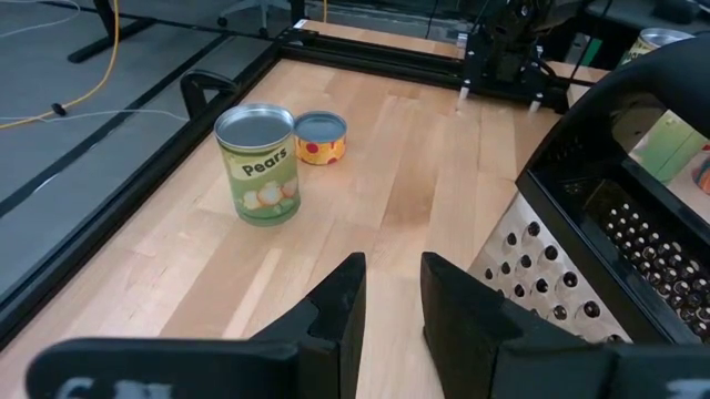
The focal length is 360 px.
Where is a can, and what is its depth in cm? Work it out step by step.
Position in the image: (255, 125)
Endpoints: (252, 104), (262, 225)
Apparent span = √((262 - 252)² + (225 - 104)²) = 121 px
Real span ≈ 11.4 cm
Distance = focal length × real span / apparent span = 360 × 11.4 / 121 = 33.9 cm
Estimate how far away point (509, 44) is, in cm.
49.8
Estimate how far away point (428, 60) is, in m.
0.592
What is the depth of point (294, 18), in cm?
197.7
